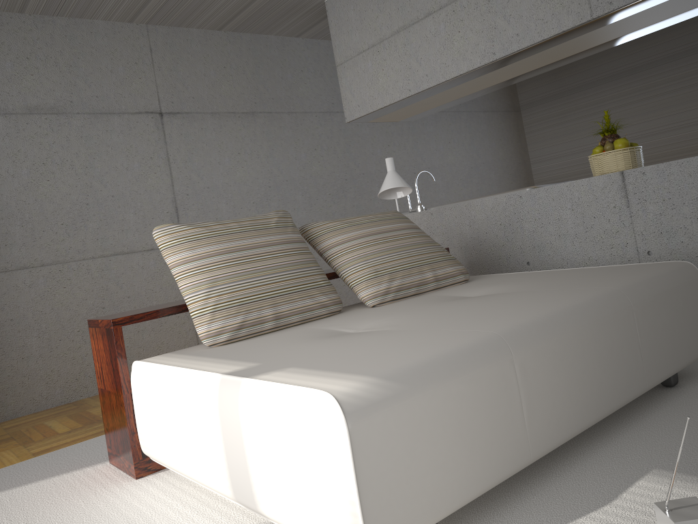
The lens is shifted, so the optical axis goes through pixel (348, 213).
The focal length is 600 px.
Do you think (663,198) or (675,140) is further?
(675,140)

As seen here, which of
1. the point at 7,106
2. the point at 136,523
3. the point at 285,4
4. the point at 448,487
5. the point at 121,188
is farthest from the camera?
the point at 285,4

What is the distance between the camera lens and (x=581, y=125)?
8196 millimetres

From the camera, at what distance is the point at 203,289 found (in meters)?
2.75

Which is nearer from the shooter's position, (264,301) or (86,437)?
(264,301)

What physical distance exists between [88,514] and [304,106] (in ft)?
15.7

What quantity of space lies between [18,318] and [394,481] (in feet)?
13.2

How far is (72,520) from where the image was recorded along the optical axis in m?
2.34

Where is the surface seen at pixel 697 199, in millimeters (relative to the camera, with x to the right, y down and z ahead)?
(1937, -79, 3348)

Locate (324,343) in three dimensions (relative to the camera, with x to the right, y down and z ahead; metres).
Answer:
(-0.09, 0.49, 2.27)

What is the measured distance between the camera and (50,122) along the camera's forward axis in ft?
16.1

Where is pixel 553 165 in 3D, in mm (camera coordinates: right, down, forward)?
(2915, -689, 8603)

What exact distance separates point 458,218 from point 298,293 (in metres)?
2.12

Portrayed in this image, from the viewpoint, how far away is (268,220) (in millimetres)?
3205

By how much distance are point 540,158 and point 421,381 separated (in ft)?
25.1

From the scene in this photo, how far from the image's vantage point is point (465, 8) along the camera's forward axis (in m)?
4.44

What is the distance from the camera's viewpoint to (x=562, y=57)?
455cm

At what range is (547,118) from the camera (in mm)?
8591

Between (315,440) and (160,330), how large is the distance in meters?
4.02

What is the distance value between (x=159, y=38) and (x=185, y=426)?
430 cm

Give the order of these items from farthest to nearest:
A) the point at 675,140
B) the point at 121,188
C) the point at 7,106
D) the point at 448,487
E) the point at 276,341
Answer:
the point at 675,140
the point at 121,188
the point at 7,106
the point at 276,341
the point at 448,487

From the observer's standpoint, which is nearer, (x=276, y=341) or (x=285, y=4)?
(x=276, y=341)

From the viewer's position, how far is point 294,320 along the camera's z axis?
9.48ft
